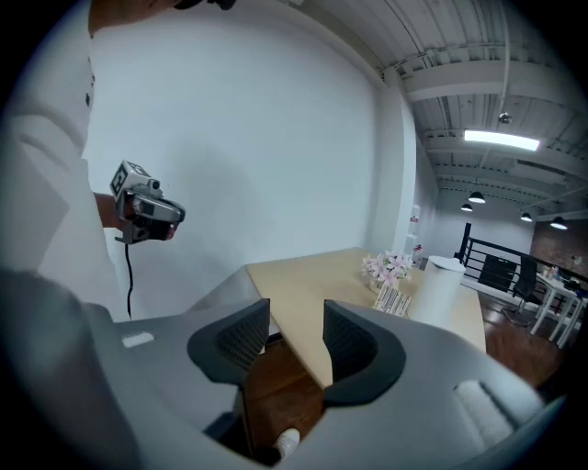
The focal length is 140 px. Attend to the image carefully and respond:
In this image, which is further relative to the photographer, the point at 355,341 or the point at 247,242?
the point at 247,242

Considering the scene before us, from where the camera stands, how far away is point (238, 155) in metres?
0.576

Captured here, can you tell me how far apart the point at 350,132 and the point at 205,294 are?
1.460 metres

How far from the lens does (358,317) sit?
7.2 centimetres

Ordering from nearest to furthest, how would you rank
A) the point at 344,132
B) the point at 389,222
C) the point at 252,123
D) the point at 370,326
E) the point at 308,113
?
the point at 370,326
the point at 252,123
the point at 308,113
the point at 344,132
the point at 389,222

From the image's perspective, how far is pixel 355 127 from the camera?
921 millimetres

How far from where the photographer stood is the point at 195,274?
578 mm

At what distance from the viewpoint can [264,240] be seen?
28.92 inches

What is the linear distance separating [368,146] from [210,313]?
4.902 feet

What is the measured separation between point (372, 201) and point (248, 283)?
128.0 centimetres

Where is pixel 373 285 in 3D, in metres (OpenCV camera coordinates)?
(0.352, 0.231, 0.552)

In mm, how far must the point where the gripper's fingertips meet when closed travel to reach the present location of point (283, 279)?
563

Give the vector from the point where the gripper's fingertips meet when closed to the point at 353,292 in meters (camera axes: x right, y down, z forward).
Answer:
(0.268, 0.210, 0.459)

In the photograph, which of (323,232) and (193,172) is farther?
(323,232)

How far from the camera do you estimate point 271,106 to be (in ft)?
1.910

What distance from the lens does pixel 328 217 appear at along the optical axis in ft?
3.106

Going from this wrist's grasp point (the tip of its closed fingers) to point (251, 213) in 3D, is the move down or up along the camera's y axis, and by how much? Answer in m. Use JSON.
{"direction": "up", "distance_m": 0.153}

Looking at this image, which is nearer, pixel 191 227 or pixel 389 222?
pixel 191 227

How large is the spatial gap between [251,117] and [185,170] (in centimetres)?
40.3

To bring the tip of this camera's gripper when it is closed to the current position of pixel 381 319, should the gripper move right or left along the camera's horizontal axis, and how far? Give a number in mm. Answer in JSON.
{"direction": "right", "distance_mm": 58}

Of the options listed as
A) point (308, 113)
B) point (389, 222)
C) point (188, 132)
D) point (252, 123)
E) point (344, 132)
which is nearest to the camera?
point (188, 132)

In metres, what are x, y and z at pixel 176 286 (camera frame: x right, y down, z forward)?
(-0.578, 0.262, 0.536)

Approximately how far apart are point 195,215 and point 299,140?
26.67 inches

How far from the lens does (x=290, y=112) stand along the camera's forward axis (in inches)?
25.30

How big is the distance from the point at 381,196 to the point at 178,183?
1.578 meters

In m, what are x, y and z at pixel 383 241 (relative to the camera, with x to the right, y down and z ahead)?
(0.888, 0.084, 1.251)

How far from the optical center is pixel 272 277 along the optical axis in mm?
649
